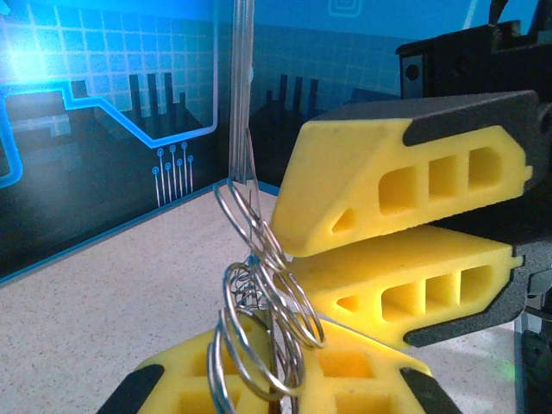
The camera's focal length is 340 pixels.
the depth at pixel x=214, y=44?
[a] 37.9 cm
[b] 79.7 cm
b
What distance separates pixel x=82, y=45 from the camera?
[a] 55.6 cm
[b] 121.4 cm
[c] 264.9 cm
a
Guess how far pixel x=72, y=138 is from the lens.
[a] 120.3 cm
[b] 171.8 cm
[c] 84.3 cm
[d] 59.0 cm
d
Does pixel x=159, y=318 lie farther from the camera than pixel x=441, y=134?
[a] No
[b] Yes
b
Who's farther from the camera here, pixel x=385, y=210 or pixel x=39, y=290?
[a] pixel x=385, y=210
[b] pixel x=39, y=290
b
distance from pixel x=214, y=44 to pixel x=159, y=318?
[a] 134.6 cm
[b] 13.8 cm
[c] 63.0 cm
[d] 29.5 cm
c
